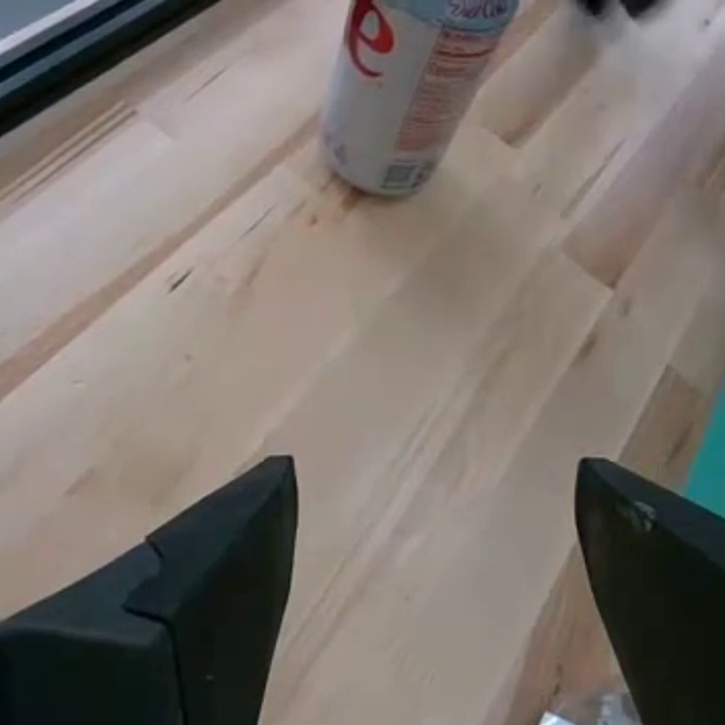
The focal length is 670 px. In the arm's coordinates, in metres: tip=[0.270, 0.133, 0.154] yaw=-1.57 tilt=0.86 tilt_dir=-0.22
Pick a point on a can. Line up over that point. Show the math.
Can: pixel (417, 42)
Spot straight below the gripper: (303, 625)
Offset right in the picture ≈ 0.019 m
Offset up in the picture ≈ 0.203 m
Picture right, in the arm's axes = (cos(yaw), sin(yaw)) = (cos(-1.57), sin(-1.57)) = (0.001, -1.000)
Picture up, in the arm's axes = (-sin(yaw), cos(yaw)) = (1.000, 0.001)
Move = offset right × picture right + offset up × picture up = 0.019 × (0.001, -1.000) + 0.203 × (1.000, 0.001) = (0.203, -0.019) m
New position = tip + move = (0.270, 0.133) + (0.203, -0.019) = (0.473, 0.114) m
Length of the move = √(0.203² + (-0.019)²) = 0.204 m
Lined up before moving (within 0.02 m)? 0.204 ≥ 0.02, so no
